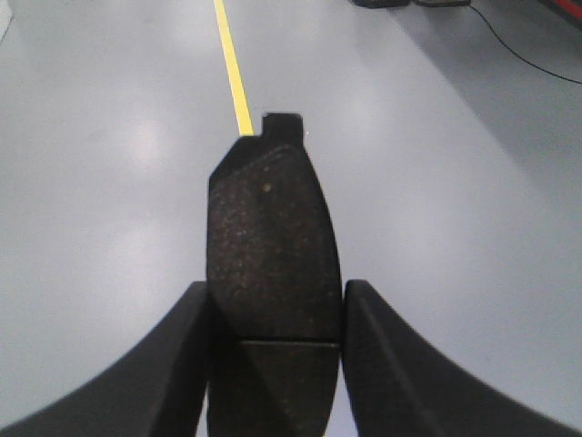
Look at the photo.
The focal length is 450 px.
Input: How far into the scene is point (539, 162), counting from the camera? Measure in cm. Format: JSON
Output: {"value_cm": 174.0}
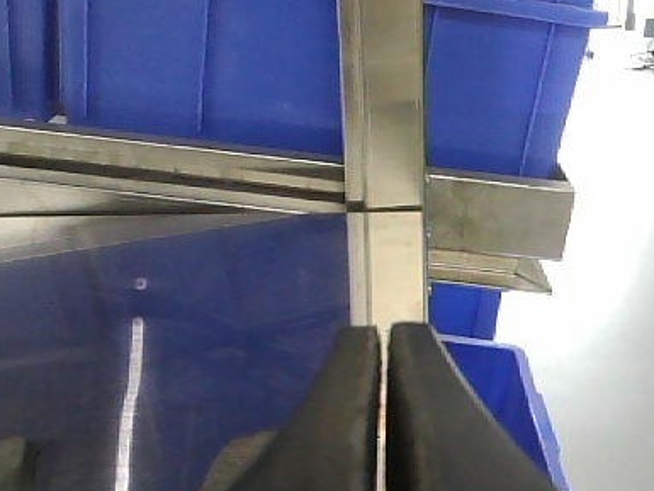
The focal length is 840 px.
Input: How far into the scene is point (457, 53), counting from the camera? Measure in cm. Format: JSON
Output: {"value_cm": 70.1}
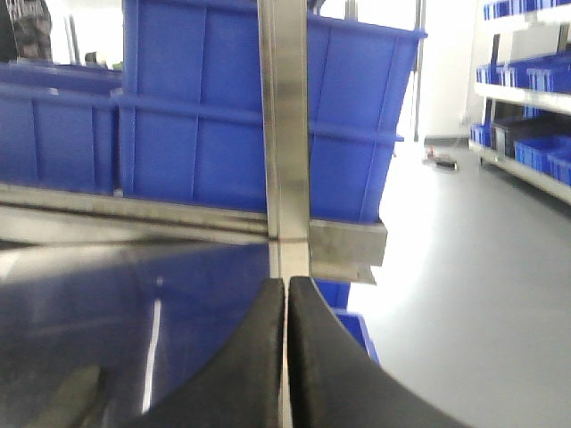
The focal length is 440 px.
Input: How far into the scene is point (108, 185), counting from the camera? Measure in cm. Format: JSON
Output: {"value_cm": 78.5}
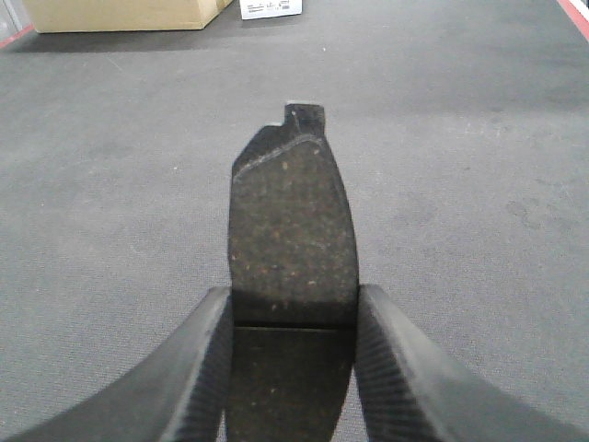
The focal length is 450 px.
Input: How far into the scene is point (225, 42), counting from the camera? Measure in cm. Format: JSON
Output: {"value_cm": 93.5}
